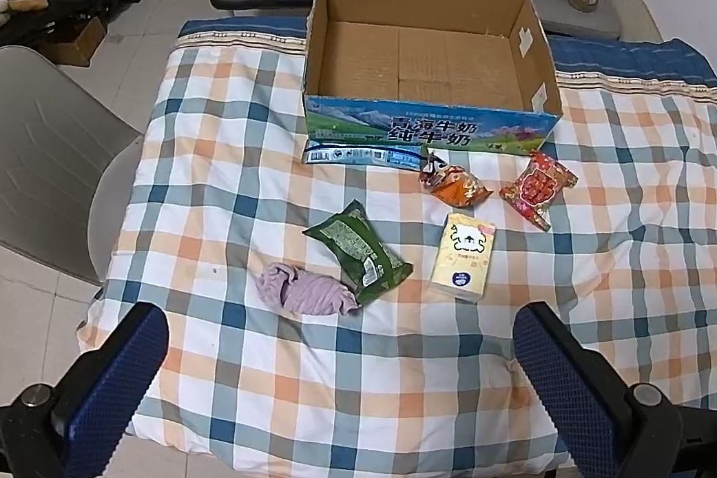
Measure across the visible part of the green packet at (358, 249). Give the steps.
Real size ~ 10.9 cm
Opposite edges: (332, 216), (389, 289)
Size in the image = sqrt((389 - 332)**2 + (289 - 216)**2) = 93 px
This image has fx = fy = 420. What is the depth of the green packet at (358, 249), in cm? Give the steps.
Depth = focal length * real size / size in the image = 420 * 10.9 / 93 = 49.2 cm
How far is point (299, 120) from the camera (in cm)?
60.7
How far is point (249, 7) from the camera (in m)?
1.199
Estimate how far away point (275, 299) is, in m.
0.441
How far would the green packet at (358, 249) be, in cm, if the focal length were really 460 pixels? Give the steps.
Depth = focal length * real size / size in the image = 460 * 10.9 / 93 = 53.9 cm
